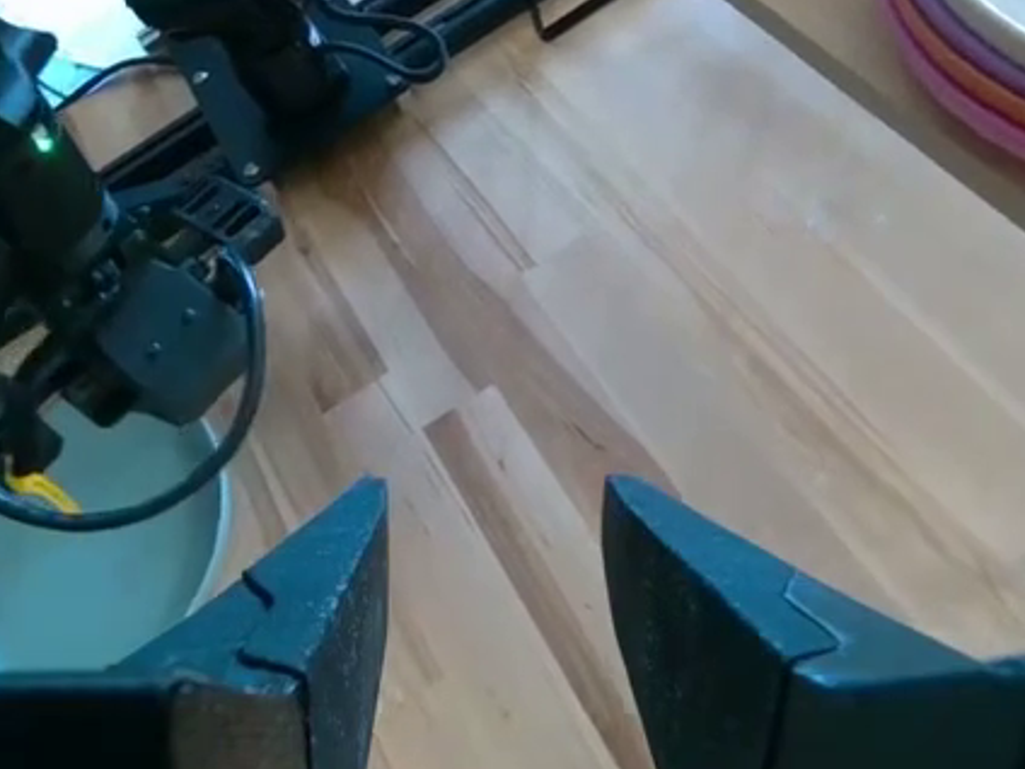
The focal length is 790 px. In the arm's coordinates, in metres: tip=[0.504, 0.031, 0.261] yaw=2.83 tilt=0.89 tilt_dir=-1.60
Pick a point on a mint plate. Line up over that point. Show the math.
Mint plate: at (85, 574)
Spot straight below the gripper: (657, 699)
Offset right in the image ≈ -0.298 m
Offset up in the image ≈ 0.071 m
Image right, in the arm's axes = (cos(yaw), sin(yaw)) = (cos(2.83), sin(2.83)) = (-0.952, 0.307)
Image up, in the arm's axes = (-sin(yaw), cos(yaw)) = (-0.307, -0.952)
Move = offset right · image right + offset up · image up = -0.298 · (-0.952, 0.307) + 0.071 · (-0.307, -0.952) = (0.262, -0.159) m
Goal = tip + move = (0.504, 0.031) + (0.262, -0.159) = (0.766, -0.128) m
Length of the move = √(0.262² + (-0.159)²) = 0.306 m
Lined up before the move (within 0.02 m)? 0.306 ≥ 0.02, so no
